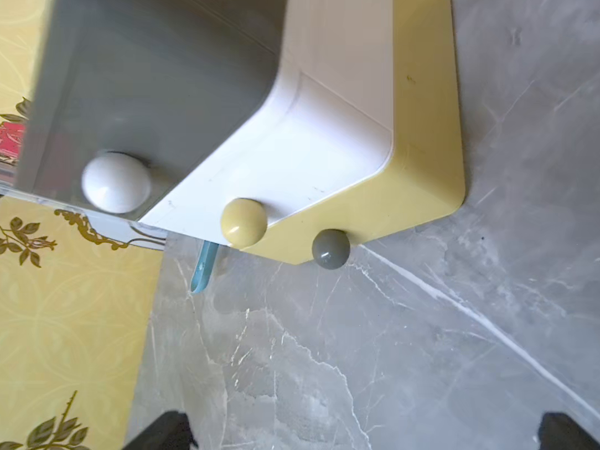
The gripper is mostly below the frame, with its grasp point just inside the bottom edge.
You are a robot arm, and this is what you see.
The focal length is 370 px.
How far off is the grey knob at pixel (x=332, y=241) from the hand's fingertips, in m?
0.178

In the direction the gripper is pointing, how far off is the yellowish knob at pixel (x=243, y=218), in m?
0.135

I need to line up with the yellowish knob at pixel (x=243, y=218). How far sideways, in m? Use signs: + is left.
0.068

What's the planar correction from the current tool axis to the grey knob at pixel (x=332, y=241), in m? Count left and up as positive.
(0.019, -0.046)

